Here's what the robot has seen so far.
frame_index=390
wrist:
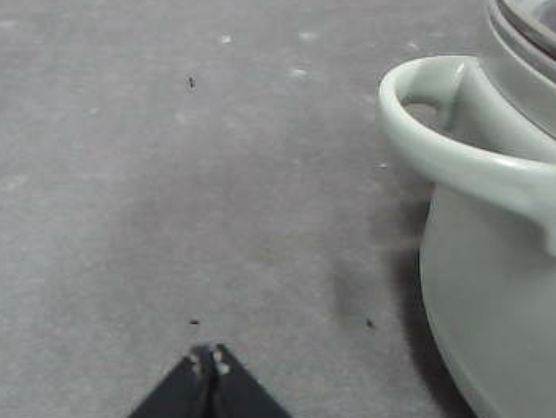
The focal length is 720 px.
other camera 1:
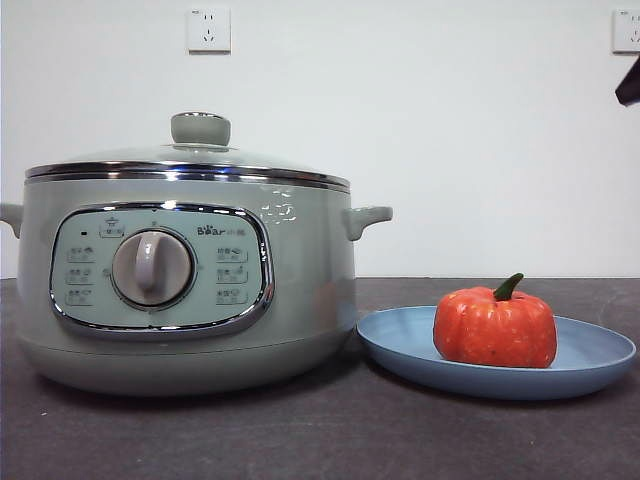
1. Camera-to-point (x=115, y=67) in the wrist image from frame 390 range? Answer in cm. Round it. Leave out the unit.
53
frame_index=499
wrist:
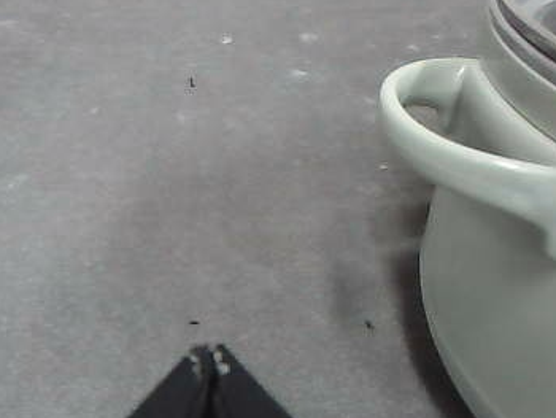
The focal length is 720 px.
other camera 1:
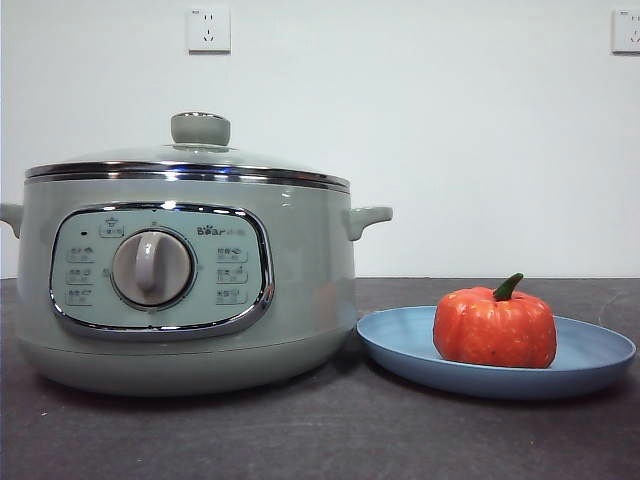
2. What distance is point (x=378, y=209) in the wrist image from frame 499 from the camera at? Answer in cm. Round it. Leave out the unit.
38
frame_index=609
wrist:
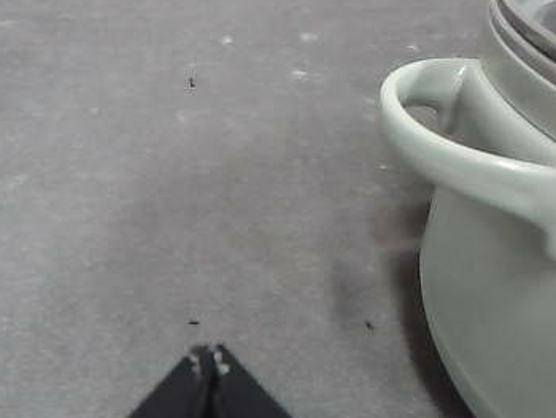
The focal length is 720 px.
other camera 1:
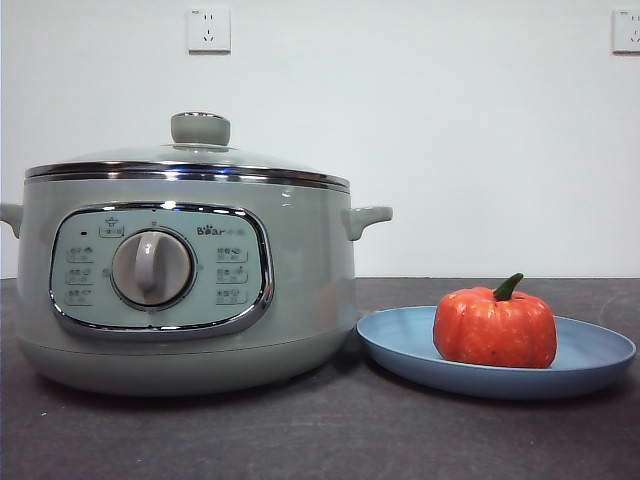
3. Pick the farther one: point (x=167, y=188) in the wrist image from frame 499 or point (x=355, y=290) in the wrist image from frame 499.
point (x=167, y=188) in the wrist image from frame 499
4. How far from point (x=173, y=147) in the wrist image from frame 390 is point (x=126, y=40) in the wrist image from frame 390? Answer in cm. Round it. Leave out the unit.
18
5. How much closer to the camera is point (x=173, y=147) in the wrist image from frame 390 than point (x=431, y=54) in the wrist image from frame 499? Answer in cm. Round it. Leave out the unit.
13
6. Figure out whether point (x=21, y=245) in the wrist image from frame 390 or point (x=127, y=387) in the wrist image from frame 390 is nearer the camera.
point (x=127, y=387) in the wrist image from frame 390
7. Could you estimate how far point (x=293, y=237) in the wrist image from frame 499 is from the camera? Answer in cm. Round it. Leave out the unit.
36
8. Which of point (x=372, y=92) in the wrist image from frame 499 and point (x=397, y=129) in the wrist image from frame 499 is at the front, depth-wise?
point (x=397, y=129) in the wrist image from frame 499
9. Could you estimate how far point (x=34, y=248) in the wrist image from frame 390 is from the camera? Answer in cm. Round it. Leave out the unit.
34
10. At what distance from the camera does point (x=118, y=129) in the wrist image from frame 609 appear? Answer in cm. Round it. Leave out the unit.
45
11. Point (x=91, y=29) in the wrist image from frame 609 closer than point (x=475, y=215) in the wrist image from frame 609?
no
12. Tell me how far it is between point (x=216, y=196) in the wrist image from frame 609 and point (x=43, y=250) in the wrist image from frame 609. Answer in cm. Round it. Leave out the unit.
10
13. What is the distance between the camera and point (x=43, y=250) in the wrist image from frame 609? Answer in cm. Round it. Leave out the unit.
34
